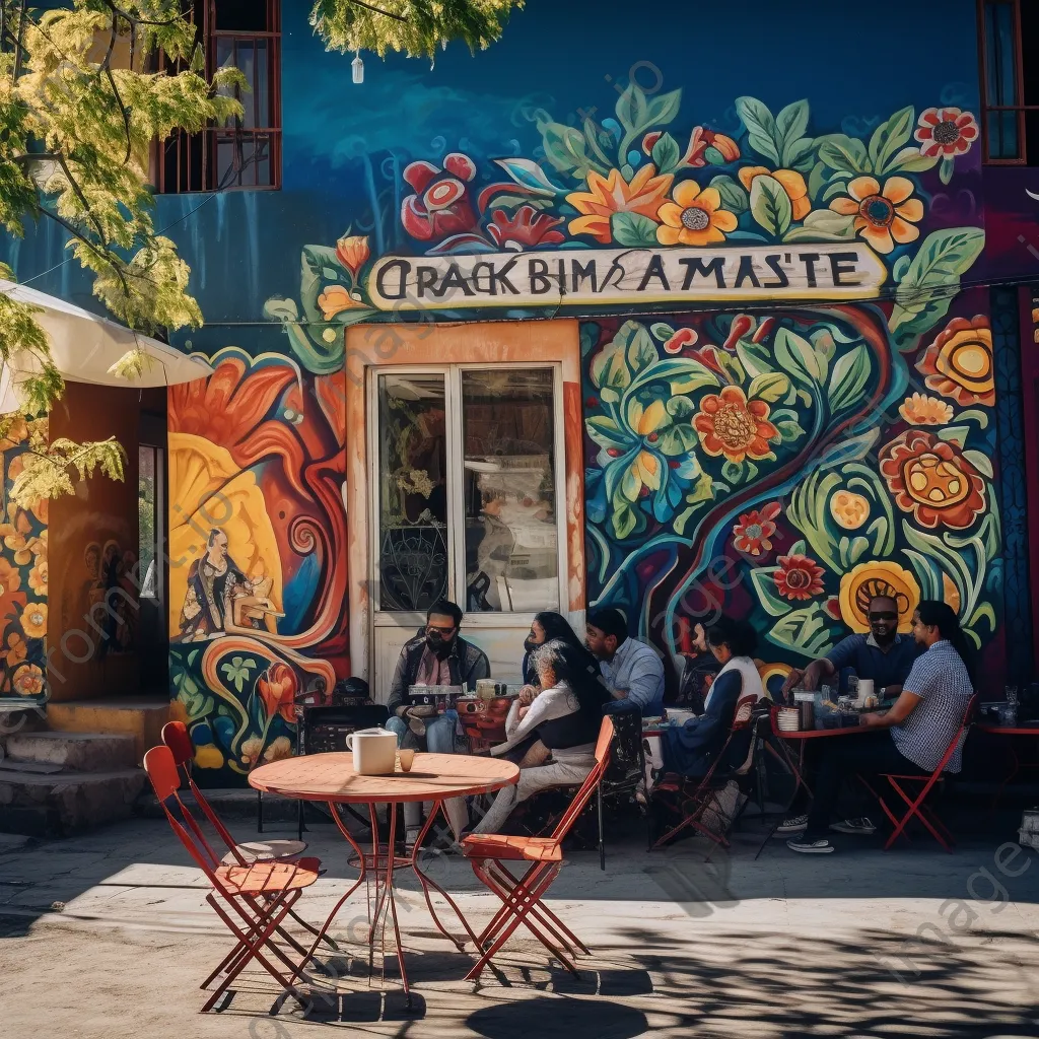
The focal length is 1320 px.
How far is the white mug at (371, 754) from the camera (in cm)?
558.6
